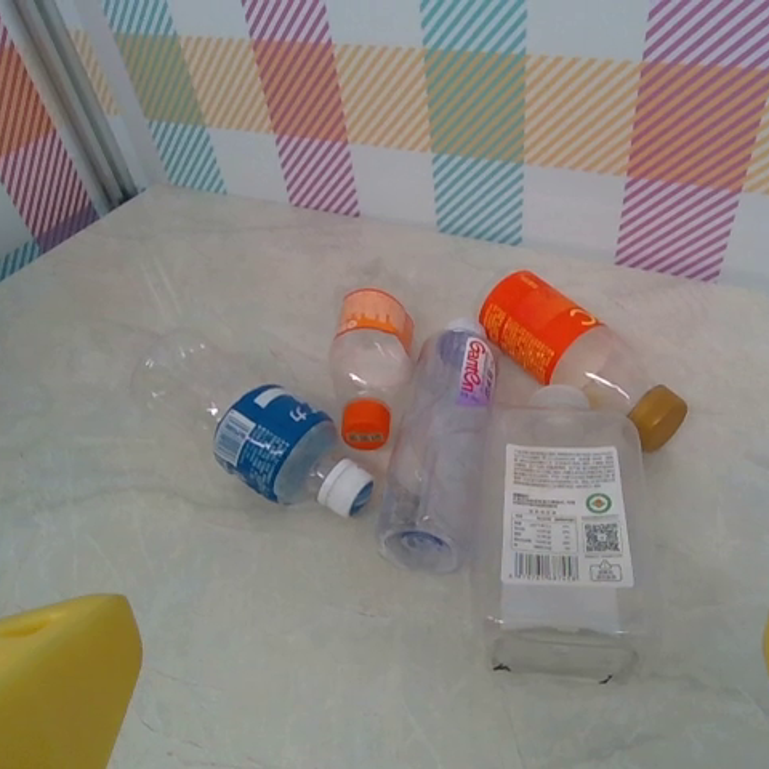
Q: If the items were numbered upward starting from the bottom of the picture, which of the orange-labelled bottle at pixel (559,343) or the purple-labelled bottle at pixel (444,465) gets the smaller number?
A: The purple-labelled bottle.
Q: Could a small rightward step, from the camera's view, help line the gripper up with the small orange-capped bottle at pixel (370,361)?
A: No.
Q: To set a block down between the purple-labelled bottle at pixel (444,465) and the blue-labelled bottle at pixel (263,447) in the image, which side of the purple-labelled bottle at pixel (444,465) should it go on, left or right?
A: Left.
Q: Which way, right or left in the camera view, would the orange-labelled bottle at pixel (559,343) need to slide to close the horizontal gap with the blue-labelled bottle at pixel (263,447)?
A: Left.
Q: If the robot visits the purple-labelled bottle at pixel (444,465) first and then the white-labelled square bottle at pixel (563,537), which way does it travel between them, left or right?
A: Right.
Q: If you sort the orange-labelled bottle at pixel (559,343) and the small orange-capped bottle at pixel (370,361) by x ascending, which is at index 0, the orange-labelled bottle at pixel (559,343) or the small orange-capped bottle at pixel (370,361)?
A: The small orange-capped bottle.
